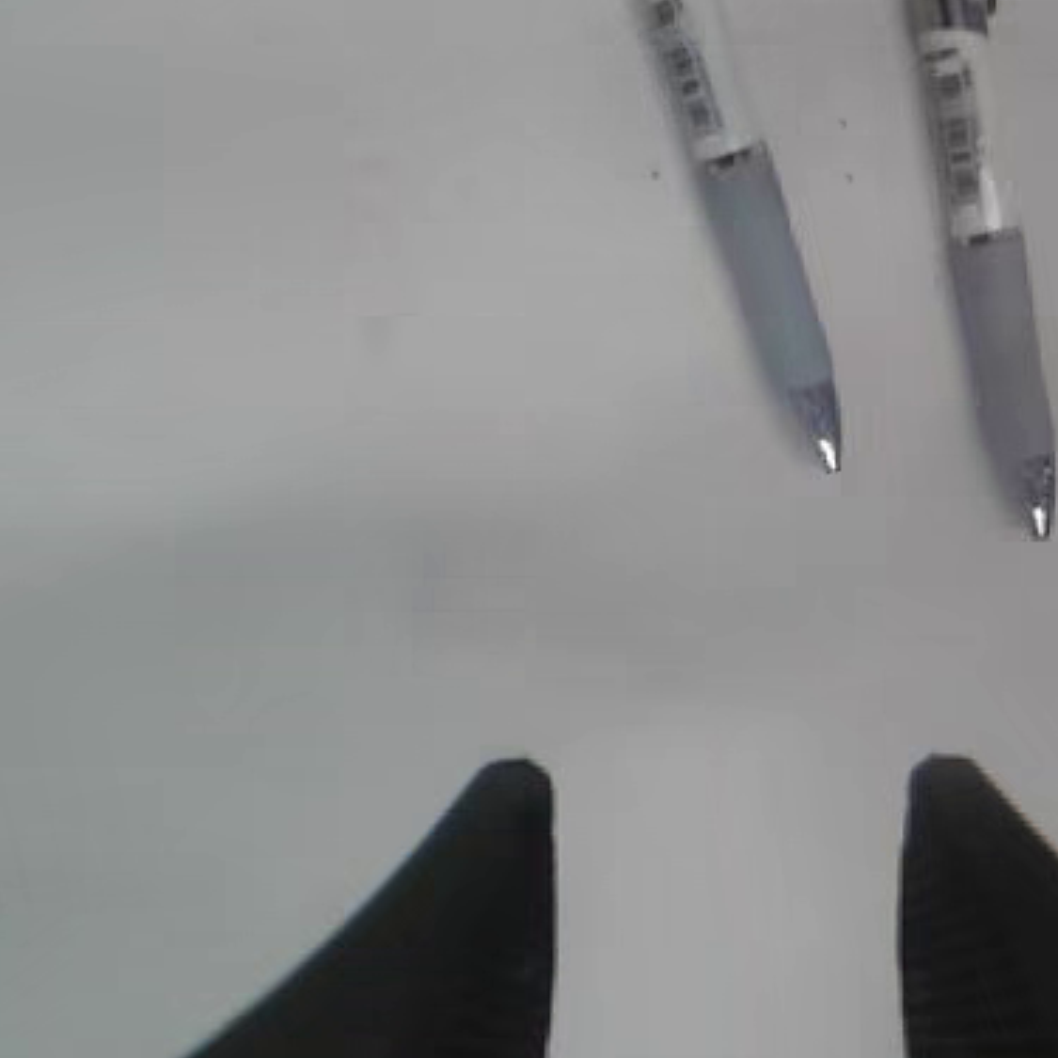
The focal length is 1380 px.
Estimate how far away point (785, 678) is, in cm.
24.4
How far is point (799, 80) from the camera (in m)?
0.227
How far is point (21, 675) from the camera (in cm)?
21.2
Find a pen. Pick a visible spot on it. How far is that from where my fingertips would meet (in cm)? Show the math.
Where the fingertips would meet: at (732, 862), depth ~ 12.0 cm
Pen: at (765, 229), depth ~ 22.3 cm
Forward = object depth - fingertip depth = 22.3 - 12.0 = 10.3 cm
Right of the fingertips ~ 0.7 cm
Down from the fingertips ~ -7.5 cm
Total distance = sqrt(forward**2 + right**2 + down**2) = sqrt(10.3**2 + 0.7**2 + (-7.5)**2) = 12.8 cm
